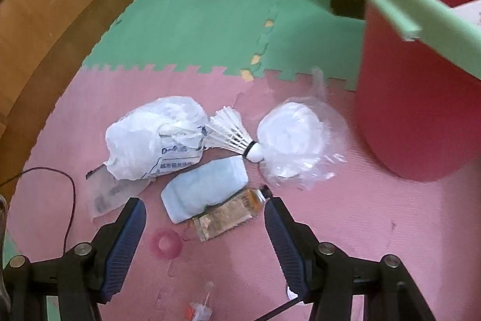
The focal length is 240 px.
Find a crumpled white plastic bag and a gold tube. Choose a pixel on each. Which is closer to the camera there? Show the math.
Crumpled white plastic bag: at (147, 143), depth: about 34.4 cm
Gold tube: at (229, 217), depth: about 30.8 cm
Depths: 30.8 < 34.4
Answer: gold tube
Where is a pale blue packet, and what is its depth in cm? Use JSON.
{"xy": [205, 190], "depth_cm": 32.1}
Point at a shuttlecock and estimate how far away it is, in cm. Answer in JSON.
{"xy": [234, 134], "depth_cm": 32.4}
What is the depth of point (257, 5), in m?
0.506
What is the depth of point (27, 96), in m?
0.522
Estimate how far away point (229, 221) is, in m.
0.305
